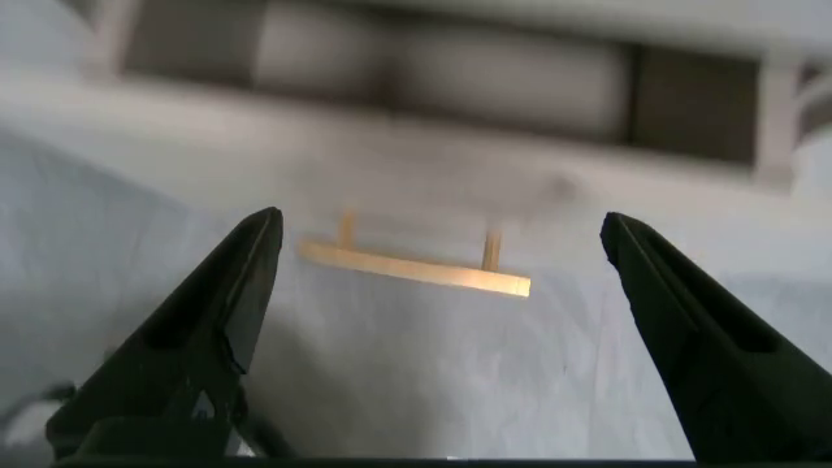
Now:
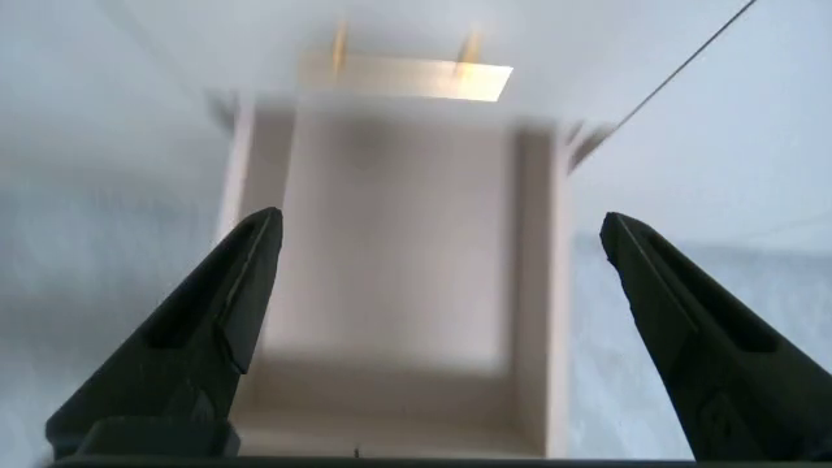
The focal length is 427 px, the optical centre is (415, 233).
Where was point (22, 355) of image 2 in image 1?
out of view
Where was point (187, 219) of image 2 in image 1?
[140, 188]
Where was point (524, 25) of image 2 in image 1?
out of view
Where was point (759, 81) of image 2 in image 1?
out of view
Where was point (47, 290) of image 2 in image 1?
out of view
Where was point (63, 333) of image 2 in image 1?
out of view
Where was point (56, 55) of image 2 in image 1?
out of view
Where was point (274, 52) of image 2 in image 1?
out of view
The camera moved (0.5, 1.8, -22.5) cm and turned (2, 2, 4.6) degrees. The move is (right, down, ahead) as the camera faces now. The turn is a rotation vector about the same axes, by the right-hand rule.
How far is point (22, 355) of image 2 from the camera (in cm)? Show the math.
Match in image 1: out of view, so can't triangulate
Estimated depth ≈ 88.6 cm
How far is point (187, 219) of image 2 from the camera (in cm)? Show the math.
Match in image 1: (140, 188)
Lens distortion: small
Without the rotation = (140, 188) rotated by (-2, -2, -4.6) degrees = (117, 225)
Parallax in x = 117 - 187 = -70 px
Pixels from centre = 117 - 415 = -298 px
Depth = (focal length * move right - pixels from centre * move ahead) / parallax = (427 * 0.5 - (-298) * (-22.5)) / (-70) = (213.5 - 6705) / (-70) = -6491.5 / (-70) = 92.7 cm
